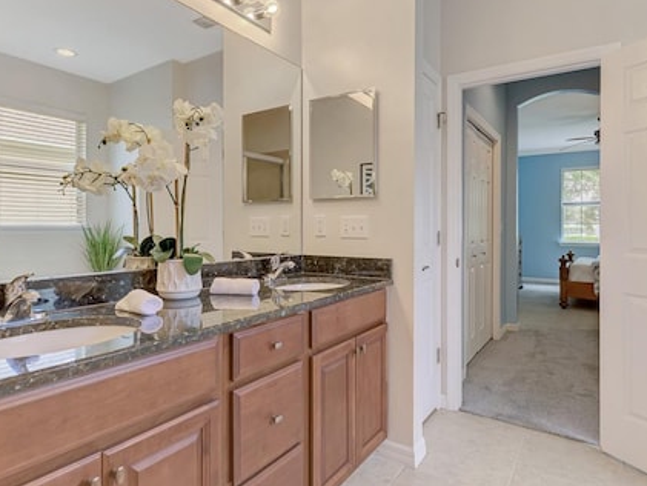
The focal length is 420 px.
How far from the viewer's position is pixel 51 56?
1.36 meters

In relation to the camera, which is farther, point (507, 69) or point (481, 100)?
point (481, 100)

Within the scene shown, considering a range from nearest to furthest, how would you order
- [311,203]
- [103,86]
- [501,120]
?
[103,86] → [311,203] → [501,120]

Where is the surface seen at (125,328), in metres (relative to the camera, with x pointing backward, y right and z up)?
(-1.17, -0.55, -0.23)

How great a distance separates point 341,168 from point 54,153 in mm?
1309

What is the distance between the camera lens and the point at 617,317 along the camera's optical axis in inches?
82.9

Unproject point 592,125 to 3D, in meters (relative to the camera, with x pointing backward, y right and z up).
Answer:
(-6.38, 4.18, 1.84)

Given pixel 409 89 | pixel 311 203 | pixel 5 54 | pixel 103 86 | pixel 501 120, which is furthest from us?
pixel 501 120

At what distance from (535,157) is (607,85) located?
697 cm

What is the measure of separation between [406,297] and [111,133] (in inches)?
57.4

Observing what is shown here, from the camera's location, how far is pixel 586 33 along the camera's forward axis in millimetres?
2216

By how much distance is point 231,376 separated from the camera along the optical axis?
48.8 inches

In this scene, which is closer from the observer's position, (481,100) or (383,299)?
(383,299)

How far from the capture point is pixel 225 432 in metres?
1.23

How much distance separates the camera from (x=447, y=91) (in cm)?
264

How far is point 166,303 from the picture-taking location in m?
1.48

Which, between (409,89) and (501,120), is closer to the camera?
(409,89)

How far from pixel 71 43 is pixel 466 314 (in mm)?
2971

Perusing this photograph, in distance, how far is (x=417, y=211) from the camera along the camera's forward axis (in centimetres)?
204

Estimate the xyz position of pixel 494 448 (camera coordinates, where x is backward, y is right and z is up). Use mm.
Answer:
(-2214, 888, -1062)

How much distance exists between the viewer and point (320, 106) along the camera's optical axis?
2.28 m

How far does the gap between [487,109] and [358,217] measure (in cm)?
233

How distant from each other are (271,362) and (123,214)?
2.55 feet
